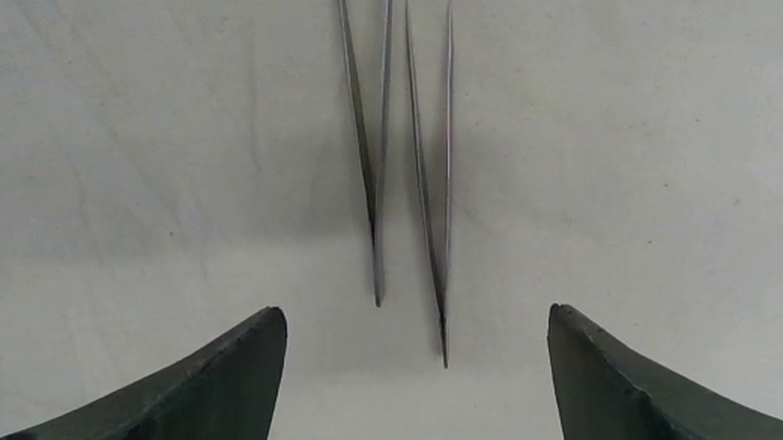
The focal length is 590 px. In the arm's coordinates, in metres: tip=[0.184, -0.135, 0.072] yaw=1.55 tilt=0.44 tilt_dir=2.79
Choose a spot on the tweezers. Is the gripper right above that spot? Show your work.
Tweezers: at (438, 253)
Where the gripper would land: (398, 215)
Offset right in the image ≈ 0.013 m
Offset up in the image ≈ -0.016 m
Image right, in the arm's axes = (cos(yaw), sin(yaw)) = (cos(1.55), sin(1.55)) = (0.021, 1.000)
Image up, in the arm's axes = (-sin(yaw), cos(yaw)) = (-1.000, 0.021)
Move = offset right × image right + offset up × image up = 0.013 × (0.021, 1.000) + (-0.016) × (-1.000, 0.021) = (0.016, 0.013) m
Goal = tip + move = (0.184, -0.135) + (0.016, 0.013) = (0.200, -0.122) m
Length of the move = √(0.016² + 0.013²) = 0.021 m
Lined up (within 0.02 m)? 0.021 ≥ 0.02, so no
